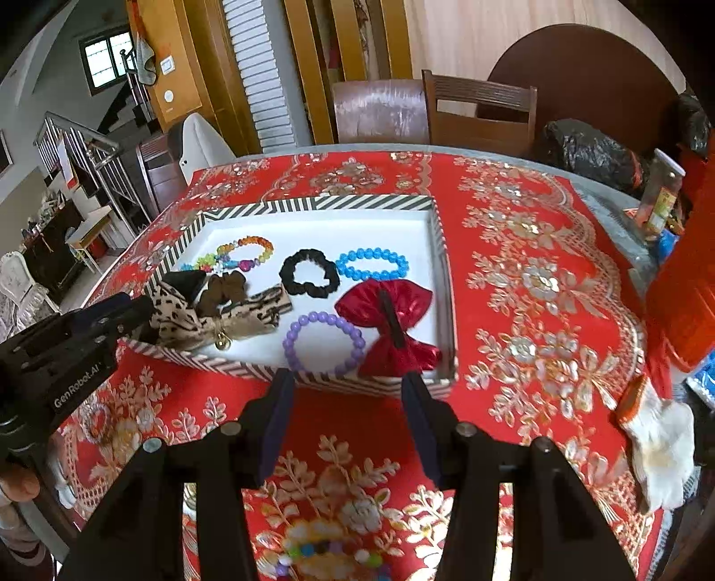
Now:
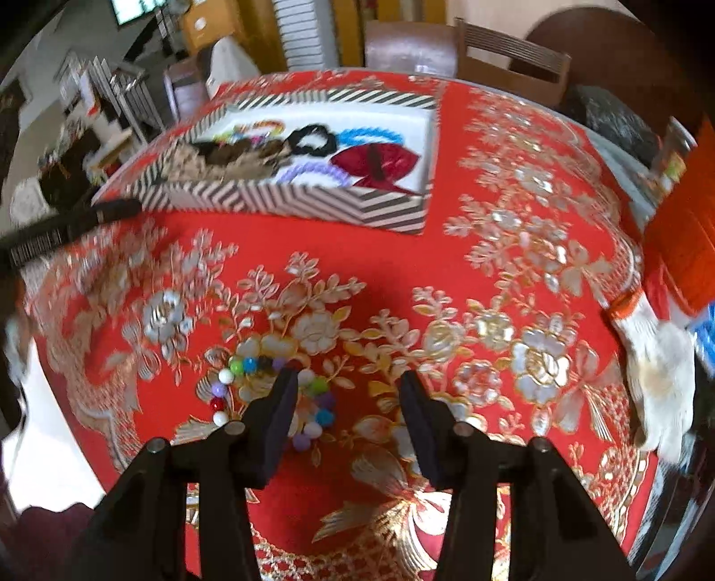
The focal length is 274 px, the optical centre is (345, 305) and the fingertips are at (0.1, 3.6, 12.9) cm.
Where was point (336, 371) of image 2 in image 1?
[386, 544]
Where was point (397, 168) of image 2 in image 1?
[412, 314]
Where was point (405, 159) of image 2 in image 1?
[418, 300]
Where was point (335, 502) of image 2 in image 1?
out of view
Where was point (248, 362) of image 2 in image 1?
[306, 548]
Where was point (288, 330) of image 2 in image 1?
[335, 516]
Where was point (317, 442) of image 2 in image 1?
out of view
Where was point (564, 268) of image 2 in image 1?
[576, 386]
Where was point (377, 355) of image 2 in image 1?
[419, 527]
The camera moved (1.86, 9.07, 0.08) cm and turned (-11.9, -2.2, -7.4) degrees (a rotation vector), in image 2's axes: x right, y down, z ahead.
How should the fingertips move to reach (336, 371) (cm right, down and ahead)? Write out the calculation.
Same point in image 1: (386, 544)
Lens distortion: too large to triangulate
Depth by eye ≈ 15.2 cm
Right of the camera = (x − centre x) × depth / focal length = (336 − 345) × 15.2 / 274 = -0.5 cm
Down from the camera = (y − centre y) × depth / focal length = (371 − 305) × 15.2 / 274 = 3.7 cm
From the fingertips = (right, down, depth) − fingertips = (-0.5, 3.7, 15.2) − (0.1, 3.6, 12.9) = (-0.6, 0.1, 2.3) cm
Would the fingertips close on that exact spot? no
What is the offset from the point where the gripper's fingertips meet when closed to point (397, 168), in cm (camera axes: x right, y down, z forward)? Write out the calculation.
Same point in image 1: (412, 314)
Lens distortion: too large to triangulate
Depth by eye ≈ 21.3 cm
Right of the camera ≈ 4.5 cm
Down from the camera ≈ -11.9 cm
From the fingertips = (right, down, depth) − fingertips = (4.5, -11.9, 21.3) − (0.1, 3.6, 12.9) = (4.4, -15.5, 8.4) cm
Would the fingertips close on that exact spot? no
